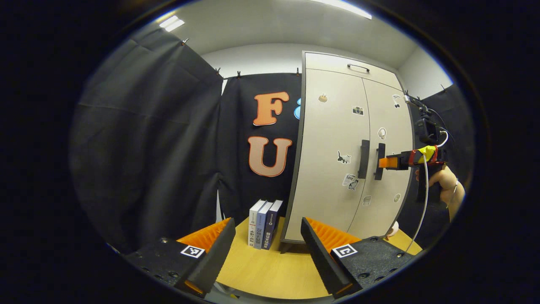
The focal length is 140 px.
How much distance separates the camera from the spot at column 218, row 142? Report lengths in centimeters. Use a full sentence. Looking through the camera, the spot at column 218, row 142 is about 102.4 centimeters away.
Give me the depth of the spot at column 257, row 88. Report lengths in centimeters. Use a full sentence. The range from the camera to the spot at column 257, row 88 is 102.2 centimeters.
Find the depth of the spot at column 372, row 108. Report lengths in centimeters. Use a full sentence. The z-distance from the camera to the spot at column 372, row 108 is 37.9 centimeters.
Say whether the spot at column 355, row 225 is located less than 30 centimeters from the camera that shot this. no
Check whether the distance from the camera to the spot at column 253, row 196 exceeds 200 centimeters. no
